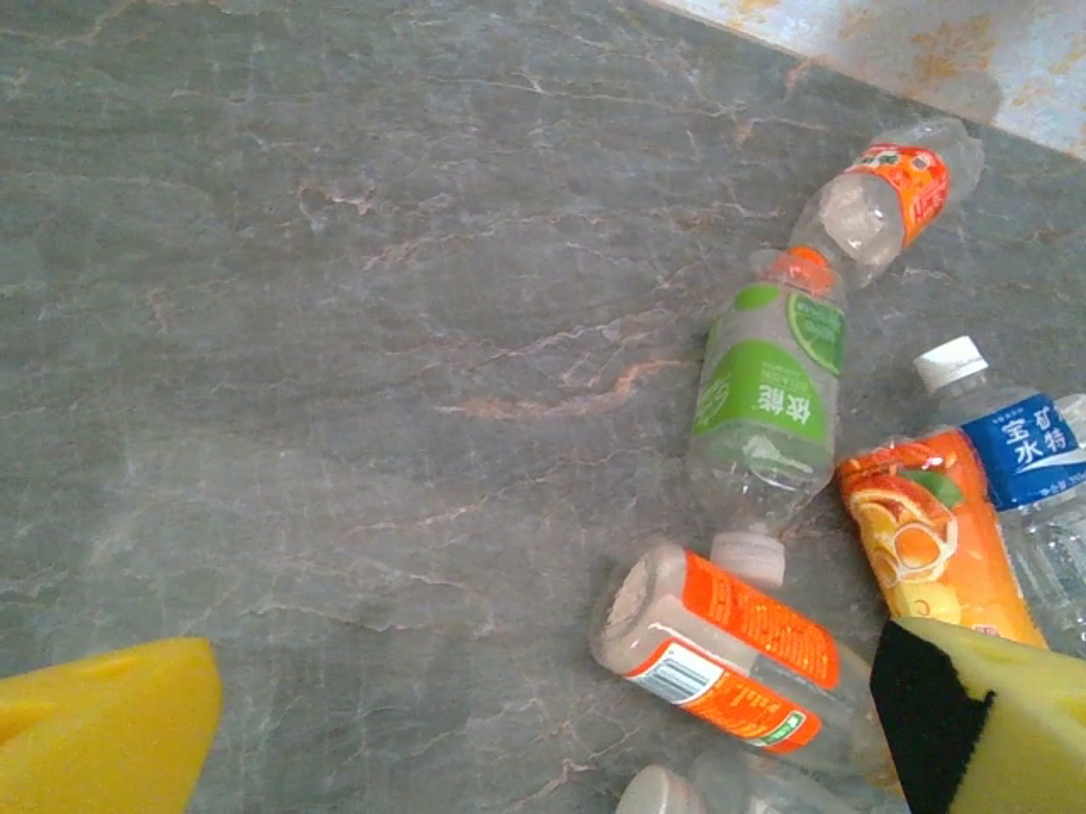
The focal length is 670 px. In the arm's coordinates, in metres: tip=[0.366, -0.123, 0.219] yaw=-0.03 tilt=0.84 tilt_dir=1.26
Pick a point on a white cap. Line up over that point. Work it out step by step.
White cap: at (956, 360)
Going straight down, the gripper lands at: (404, 652)
Error right in the picture ≈ 0.276 m
Error up in the picture ≈ 0.142 m
Picture right, in the arm's axes = (cos(yaw), sin(yaw)) = (cos(-0.03), sin(-0.03)) = (1.000, -0.030)
Picture up, in the arm's axes = (-sin(yaw), cos(yaw)) = (0.030, 1.000)
Move = error right * picture right + error up * picture up = 0.276 * (1.000, -0.030) + 0.142 * (0.030, 1.000) = (0.280, 0.134) m
Target = tip + move = (0.366, -0.123) + (0.280, 0.134) = (0.646, 0.011) m
Length of the move = sqrt(0.280^2 + 0.134^2) = 0.310 m
Lined up before moving (within 0.02 m)? 0.310 >= 0.02, so no
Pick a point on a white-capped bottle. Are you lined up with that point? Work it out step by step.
White-capped bottle: at (1030, 453)
Going straight down, the gripper lands at: (404, 652)
Error right in the picture ≈ 0.289 m
Error up in the picture ≈ 0.088 m
Picture right, in the arm's axes = (cos(yaw), sin(yaw)) = (cos(-0.03), sin(-0.03)) = (1.000, -0.030)
Picture up, in the arm's axes = (-sin(yaw), cos(yaw)) = (0.030, 1.000)
Move = error right * picture right + error up * picture up = 0.289 * (1.000, -0.030) + 0.088 * (0.030, 1.000) = (0.292, 0.079) m
Target = tip + move = (0.366, -0.123) + (0.292, 0.079) = (0.658, -0.044) m
Length of the move = sqrt(0.292^2 + 0.079^2) = 0.302 m
Lined up (within 0.02 m)? 0.302 >= 0.02, so no
